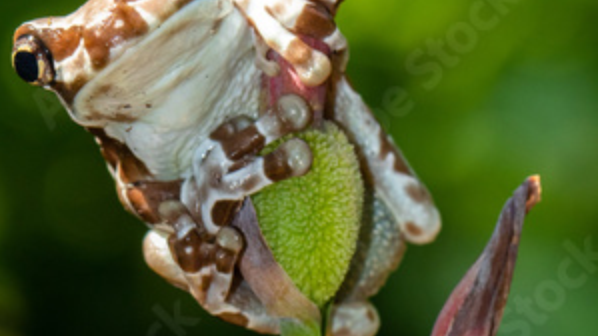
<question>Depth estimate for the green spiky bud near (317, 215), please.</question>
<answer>approximately 16.2 centimetres</answer>
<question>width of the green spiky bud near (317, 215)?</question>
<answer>approximately 1.0 centimetres</answer>
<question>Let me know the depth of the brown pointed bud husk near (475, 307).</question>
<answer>approximately 16.8 centimetres</answer>
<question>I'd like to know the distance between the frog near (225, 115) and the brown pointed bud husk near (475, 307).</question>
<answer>approximately 3.1 centimetres</answer>
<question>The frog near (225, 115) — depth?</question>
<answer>approximately 16.7 centimetres</answer>
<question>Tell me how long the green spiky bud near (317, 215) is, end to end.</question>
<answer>approximately 1.7 centimetres</answer>
